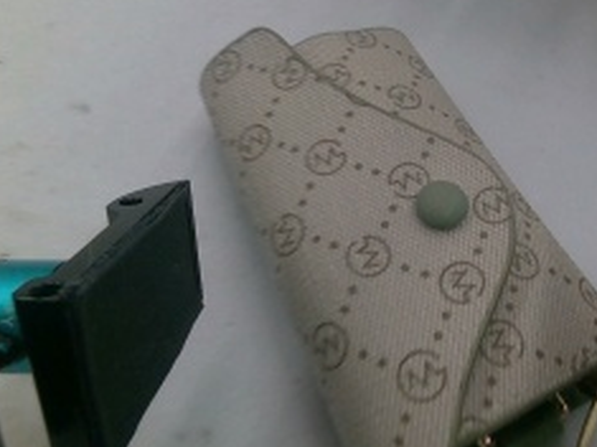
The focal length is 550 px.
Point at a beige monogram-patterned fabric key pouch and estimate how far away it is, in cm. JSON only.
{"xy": [461, 326], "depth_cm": 9.7}
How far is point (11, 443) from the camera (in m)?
0.105
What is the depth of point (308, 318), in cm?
10.6
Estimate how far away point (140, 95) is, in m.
0.155
